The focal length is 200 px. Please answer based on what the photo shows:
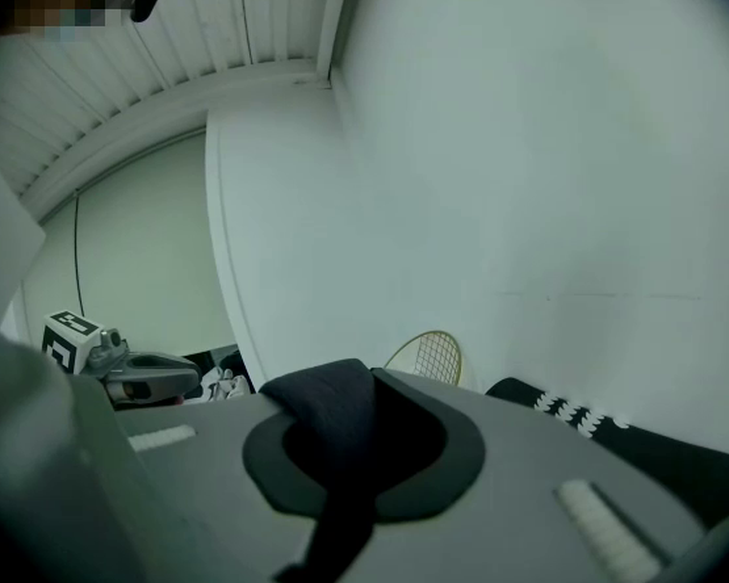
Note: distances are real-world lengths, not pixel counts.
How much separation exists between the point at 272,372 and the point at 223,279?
2.500 ft

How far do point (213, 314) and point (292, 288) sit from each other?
77.6cm

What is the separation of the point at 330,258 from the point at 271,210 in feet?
1.810

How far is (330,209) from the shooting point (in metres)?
1.327

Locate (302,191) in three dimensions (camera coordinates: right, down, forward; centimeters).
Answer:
(-45.1, -71.4, 129.7)

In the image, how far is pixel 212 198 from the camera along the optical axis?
1219mm

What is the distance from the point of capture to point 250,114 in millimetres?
1174

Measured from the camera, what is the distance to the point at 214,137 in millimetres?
1153

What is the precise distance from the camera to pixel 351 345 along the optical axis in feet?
4.604

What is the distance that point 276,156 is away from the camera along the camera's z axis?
4.101ft

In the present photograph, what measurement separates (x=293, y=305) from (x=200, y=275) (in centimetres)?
88.2

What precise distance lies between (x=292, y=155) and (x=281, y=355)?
147.7 cm

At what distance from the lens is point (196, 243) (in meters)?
1.350

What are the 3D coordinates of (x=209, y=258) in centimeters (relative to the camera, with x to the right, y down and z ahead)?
(-125.8, -24.9, 138.1)

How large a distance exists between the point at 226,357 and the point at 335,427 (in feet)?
6.203

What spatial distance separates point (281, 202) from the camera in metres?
1.288

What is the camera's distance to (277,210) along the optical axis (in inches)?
50.78

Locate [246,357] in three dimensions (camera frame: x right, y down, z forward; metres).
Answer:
(-0.876, 0.500, 1.345)
